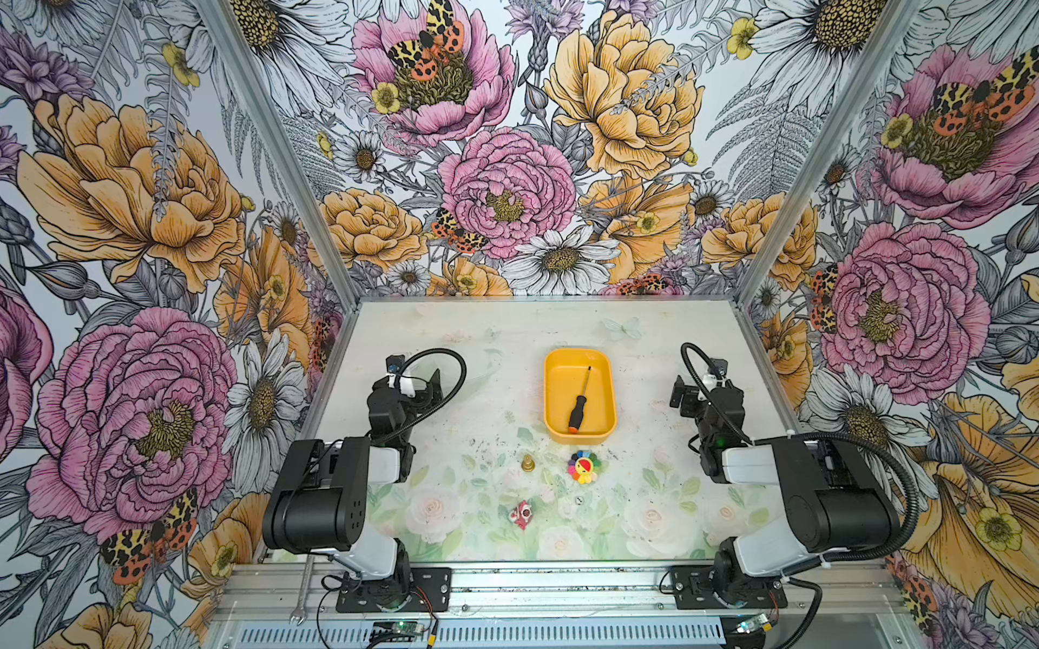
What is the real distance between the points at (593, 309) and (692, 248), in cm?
32.0
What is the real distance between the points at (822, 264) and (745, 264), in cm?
25.6
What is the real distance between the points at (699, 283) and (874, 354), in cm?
51.6
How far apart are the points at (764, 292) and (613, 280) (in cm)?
43.0
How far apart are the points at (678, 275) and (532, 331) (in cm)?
47.3
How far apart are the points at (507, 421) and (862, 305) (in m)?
0.790
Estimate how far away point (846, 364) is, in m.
0.880
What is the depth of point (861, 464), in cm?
49.6
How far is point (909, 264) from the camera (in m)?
0.732
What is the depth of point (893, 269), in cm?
76.8
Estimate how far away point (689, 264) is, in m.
1.192
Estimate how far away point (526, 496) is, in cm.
86.8
